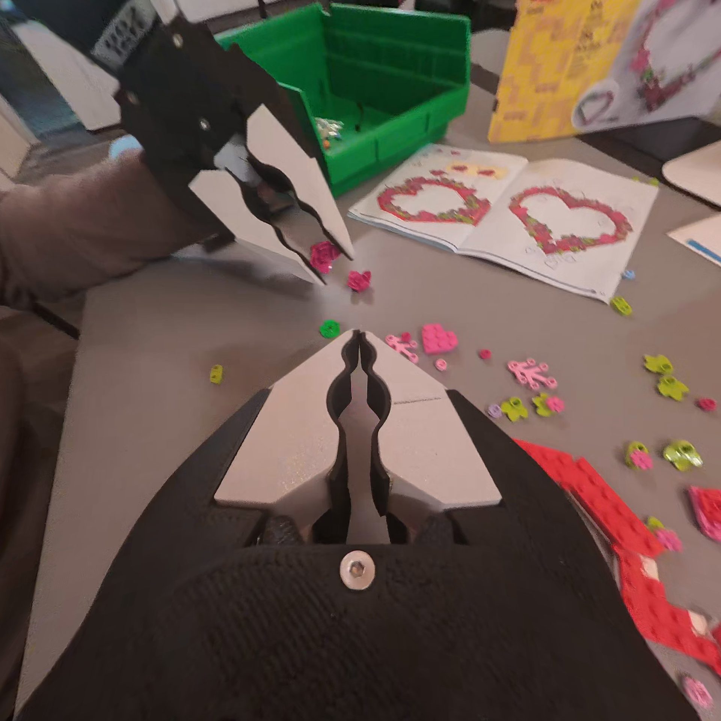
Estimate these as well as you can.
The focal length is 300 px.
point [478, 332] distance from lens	228 mm.
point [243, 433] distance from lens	81 mm.
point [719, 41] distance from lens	294 mm.
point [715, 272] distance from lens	231 mm.
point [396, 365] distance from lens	108 mm.
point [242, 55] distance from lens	175 mm.
